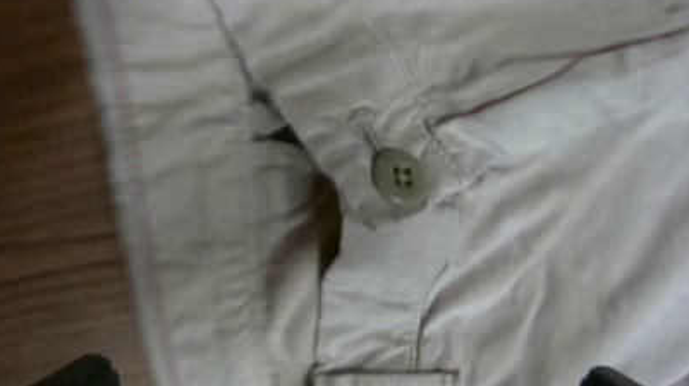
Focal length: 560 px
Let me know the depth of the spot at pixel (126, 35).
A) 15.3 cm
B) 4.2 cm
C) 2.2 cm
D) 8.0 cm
A

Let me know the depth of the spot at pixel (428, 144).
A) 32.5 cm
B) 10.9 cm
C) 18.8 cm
C

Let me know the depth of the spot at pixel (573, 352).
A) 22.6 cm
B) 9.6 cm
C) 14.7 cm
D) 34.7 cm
A

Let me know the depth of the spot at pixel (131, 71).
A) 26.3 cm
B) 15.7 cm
B

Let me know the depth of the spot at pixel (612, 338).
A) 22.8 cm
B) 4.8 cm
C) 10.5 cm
A

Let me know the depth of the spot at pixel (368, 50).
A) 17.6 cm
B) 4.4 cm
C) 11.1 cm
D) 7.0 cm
A

